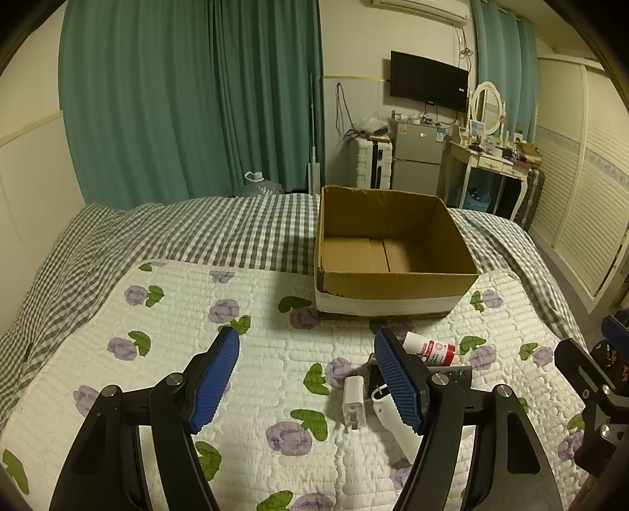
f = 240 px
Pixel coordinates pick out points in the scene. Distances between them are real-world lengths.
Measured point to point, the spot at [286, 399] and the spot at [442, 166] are 2.3 meters apart.
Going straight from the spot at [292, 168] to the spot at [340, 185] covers 0.5 meters.
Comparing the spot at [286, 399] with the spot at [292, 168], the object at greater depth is the spot at [292, 168].
